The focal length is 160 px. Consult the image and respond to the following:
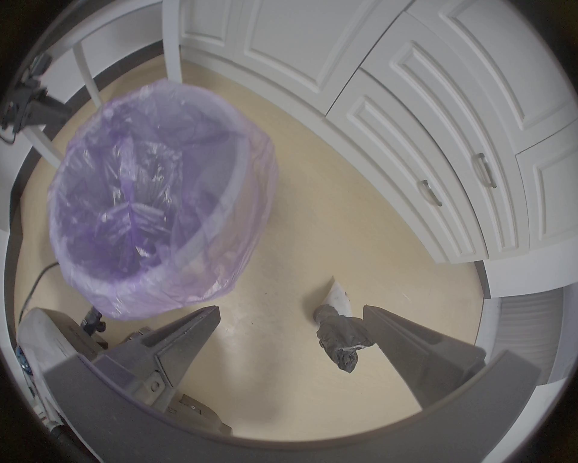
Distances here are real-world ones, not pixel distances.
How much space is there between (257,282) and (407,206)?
1.831 ft

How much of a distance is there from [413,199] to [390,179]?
10.4 cm

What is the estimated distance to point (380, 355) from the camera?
385 mm

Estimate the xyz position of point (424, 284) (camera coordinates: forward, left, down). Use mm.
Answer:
(515, -576, 220)

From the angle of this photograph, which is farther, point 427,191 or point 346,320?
point 427,191

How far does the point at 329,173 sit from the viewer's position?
0.46 metres

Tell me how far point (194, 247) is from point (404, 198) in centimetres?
60.6

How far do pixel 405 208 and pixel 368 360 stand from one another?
0.53 metres

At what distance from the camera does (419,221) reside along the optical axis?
483 mm

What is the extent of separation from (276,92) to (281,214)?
426 millimetres

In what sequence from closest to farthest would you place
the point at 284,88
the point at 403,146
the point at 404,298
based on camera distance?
the point at 403,146, the point at 284,88, the point at 404,298

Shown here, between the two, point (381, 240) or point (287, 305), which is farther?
point (381, 240)

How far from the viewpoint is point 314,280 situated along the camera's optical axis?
37.3 cm

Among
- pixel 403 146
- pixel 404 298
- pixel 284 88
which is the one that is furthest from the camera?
pixel 404 298

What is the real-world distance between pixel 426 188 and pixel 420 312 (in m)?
0.50

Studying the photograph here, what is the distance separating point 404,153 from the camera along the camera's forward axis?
1.136 ft

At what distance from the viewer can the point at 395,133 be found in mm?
321

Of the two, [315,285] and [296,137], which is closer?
[315,285]

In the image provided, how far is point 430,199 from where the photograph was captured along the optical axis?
387 millimetres

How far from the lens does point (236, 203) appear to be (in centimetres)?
11.8

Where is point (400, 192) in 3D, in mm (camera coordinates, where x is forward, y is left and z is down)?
(456, -384, -137)

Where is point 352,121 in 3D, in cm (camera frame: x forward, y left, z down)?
(36.9, -18.3, -31.5)

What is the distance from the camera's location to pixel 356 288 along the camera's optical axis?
1.331ft
